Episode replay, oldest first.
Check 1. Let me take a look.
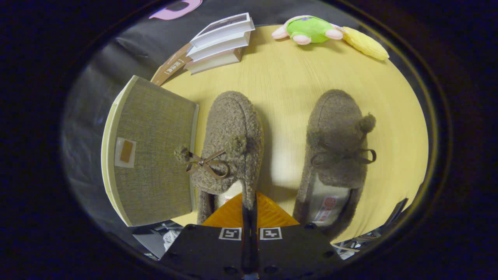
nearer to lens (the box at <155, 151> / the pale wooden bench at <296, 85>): The box.
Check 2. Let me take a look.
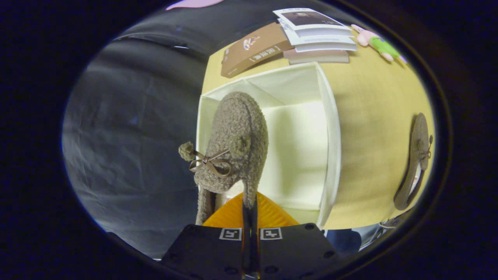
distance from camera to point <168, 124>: 54cm.
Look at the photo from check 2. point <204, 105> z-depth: 22cm.
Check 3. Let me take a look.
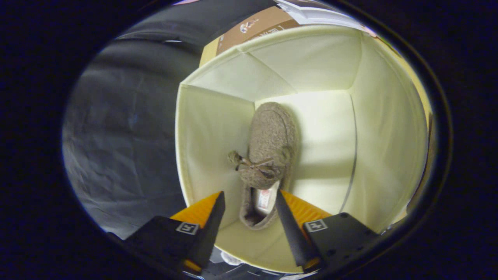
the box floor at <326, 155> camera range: 18cm.
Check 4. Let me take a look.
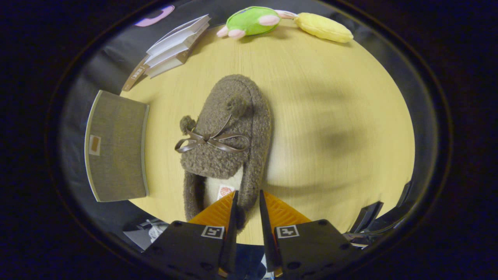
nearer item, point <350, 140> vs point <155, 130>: Point <350, 140>.
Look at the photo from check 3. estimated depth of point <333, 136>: 17cm.
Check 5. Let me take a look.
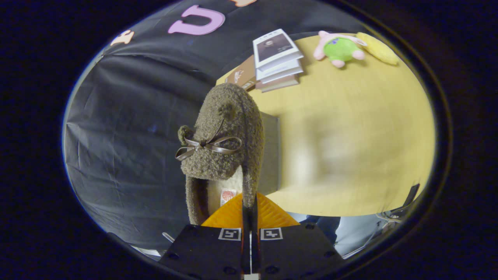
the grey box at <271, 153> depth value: 38cm.
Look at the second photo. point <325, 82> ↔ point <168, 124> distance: 67cm.
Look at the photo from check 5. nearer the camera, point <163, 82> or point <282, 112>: Point <282, 112>.
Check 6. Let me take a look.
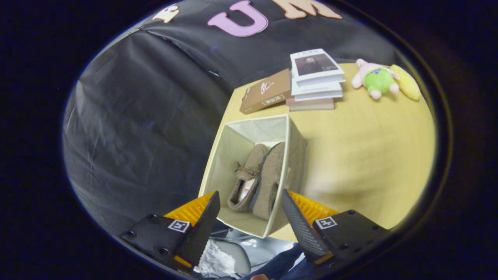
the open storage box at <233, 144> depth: 39cm.
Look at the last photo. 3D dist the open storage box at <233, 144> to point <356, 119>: 40cm.
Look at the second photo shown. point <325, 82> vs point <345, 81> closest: Point <325, 82>.
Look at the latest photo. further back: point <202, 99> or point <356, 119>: Point <202, 99>.
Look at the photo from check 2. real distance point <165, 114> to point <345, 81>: 74cm.
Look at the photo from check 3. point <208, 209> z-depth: 10cm.
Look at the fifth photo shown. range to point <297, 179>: 36cm.
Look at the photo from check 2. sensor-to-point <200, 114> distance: 21cm.
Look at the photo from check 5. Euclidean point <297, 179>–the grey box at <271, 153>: 12cm.
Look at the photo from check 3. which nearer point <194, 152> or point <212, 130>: Point <194, 152>.
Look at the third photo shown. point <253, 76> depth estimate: 14cm.
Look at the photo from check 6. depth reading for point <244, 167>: 39cm.
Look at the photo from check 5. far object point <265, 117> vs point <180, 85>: Point <180, 85>.
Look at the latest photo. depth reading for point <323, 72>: 30cm.
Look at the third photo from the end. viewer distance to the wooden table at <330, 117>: 17cm.
